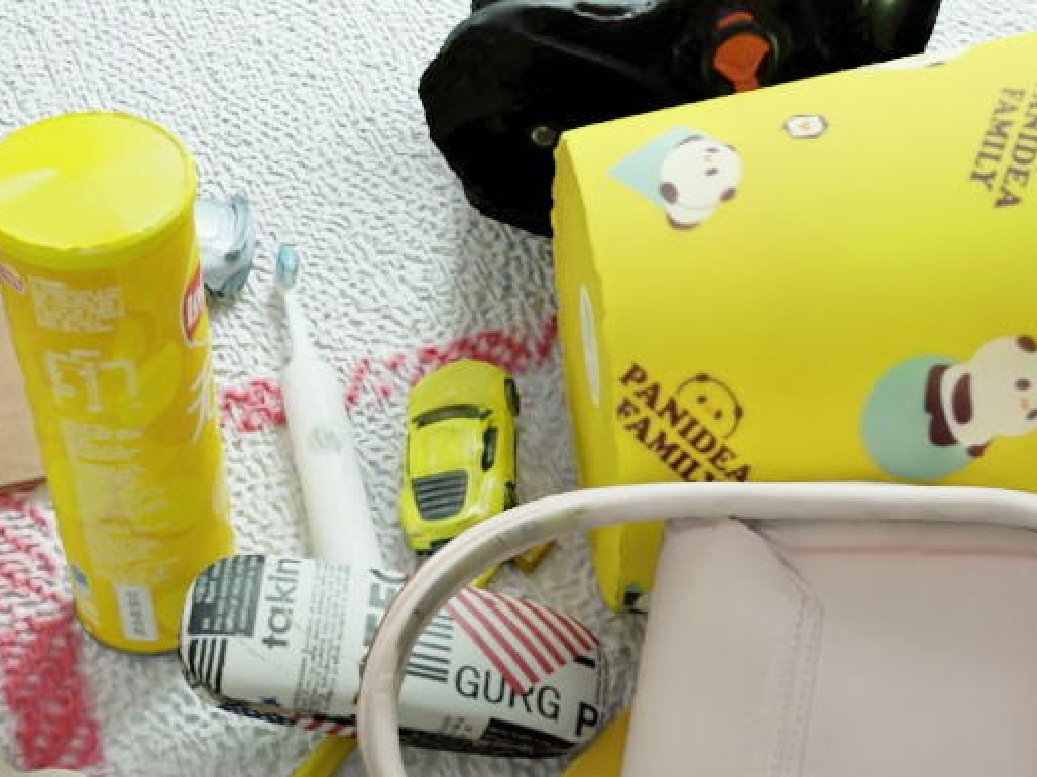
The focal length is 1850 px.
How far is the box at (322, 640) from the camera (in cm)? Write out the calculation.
Opposite edges: (180, 621), (600, 692)
Physical span: about 15.8 cm
Span in pixels = sqrt((600 - 180)^2 + (692 - 621)^2) = 426 px
Distance from the camera = focal length * physical span / span in pixels = 1850 * 15.8 / 426 = 68.6 cm
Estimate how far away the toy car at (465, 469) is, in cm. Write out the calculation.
Opposite edges: (451, 362), (449, 541)
Physical span: about 7.5 cm
Span in pixels = sqrt((451 - 449)^2 + (541 - 362)^2) = 179 px
Distance from the camera = focal length * physical span / span in pixels = 1850 * 7.5 / 179 = 77.5 cm
